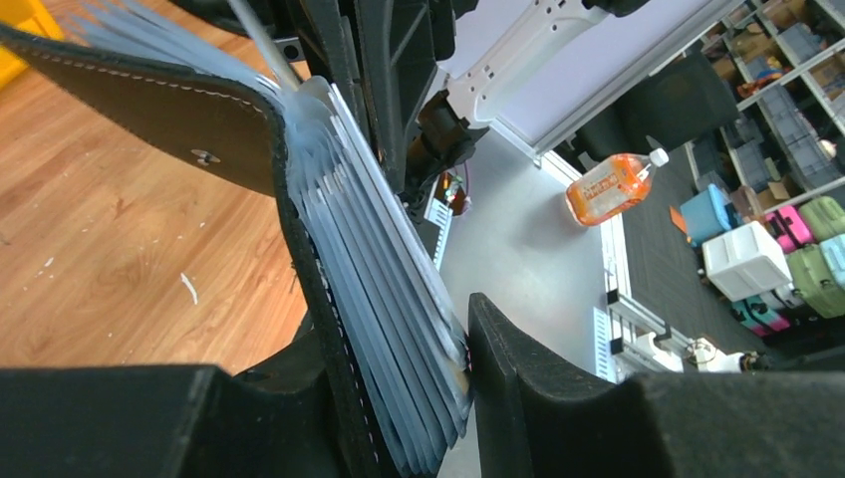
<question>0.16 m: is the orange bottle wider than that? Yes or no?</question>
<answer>No</answer>
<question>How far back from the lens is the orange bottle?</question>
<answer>0.828 m</answer>
